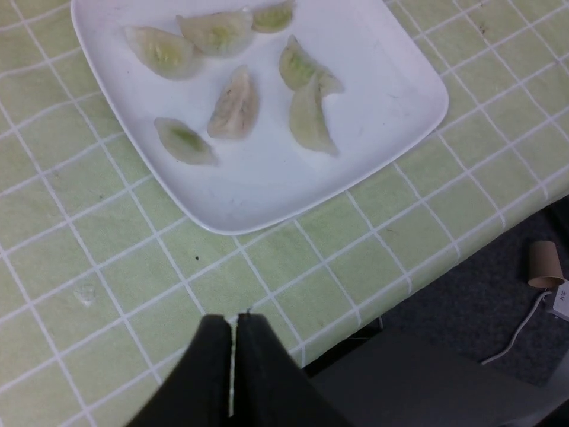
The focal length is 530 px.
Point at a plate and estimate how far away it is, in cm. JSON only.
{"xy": [272, 178], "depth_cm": 39.9}
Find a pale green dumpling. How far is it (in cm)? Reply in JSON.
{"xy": [182, 143], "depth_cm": 38.2}
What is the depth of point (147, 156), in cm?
37.9
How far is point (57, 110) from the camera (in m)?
0.392
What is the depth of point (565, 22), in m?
0.492
